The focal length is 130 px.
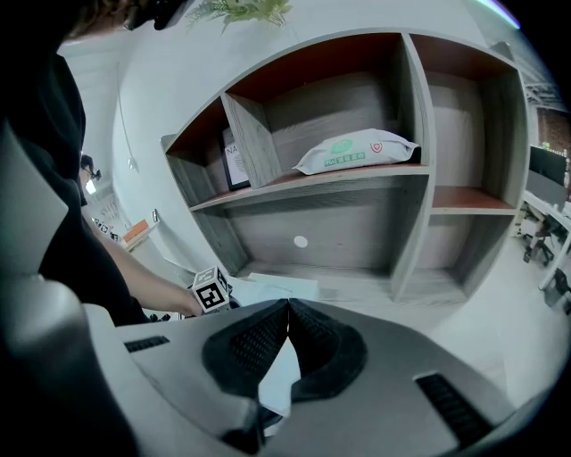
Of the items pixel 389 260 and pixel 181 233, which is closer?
pixel 389 260

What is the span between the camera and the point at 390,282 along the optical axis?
346mm

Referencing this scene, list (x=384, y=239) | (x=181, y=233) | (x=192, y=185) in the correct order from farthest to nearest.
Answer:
1. (x=181, y=233)
2. (x=192, y=185)
3. (x=384, y=239)

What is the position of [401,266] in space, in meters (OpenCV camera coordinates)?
(0.282, 0.088, 0.268)

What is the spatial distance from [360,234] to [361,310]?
21.7 centimetres

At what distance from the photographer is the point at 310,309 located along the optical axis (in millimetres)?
81

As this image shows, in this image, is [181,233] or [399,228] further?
[181,233]

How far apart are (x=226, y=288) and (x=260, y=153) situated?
0.33m

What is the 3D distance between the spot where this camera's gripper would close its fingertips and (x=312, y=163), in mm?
211

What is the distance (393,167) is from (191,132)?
46.8cm

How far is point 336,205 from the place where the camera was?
1.161ft

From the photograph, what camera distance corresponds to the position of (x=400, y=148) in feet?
0.50

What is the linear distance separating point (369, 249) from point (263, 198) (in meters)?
0.37

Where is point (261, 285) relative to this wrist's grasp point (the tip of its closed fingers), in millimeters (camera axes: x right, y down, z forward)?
(-89, 155, 382)

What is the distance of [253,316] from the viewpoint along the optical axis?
0.07 meters

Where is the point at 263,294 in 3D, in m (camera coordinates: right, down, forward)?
(-0.083, 0.224, 0.446)

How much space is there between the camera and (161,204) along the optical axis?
800 millimetres

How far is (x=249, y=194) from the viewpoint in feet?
0.91

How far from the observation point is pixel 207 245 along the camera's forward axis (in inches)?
31.07

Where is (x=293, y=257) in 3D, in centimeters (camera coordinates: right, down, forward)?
(2.3, 10.7, 53.1)

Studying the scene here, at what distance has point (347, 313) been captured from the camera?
0.07 m

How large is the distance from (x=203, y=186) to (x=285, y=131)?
0.36 m

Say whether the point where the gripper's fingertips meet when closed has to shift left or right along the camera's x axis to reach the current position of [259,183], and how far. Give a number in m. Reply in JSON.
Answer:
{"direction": "left", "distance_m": 0.052}

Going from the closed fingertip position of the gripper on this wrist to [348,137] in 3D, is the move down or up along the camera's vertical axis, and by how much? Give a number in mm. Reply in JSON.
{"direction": "up", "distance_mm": 201}

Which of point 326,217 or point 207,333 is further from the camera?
point 326,217

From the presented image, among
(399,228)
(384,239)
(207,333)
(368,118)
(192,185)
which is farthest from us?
(192,185)

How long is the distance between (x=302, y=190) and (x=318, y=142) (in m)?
0.13
